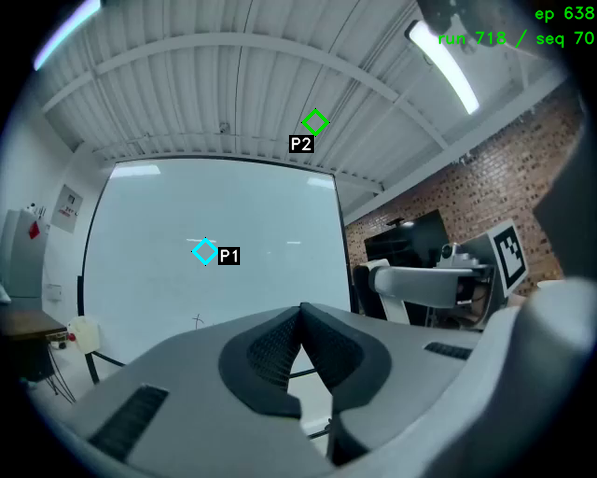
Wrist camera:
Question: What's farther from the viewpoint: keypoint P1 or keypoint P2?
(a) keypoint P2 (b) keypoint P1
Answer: a

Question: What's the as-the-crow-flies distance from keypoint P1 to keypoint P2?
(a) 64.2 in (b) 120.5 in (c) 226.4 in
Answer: a

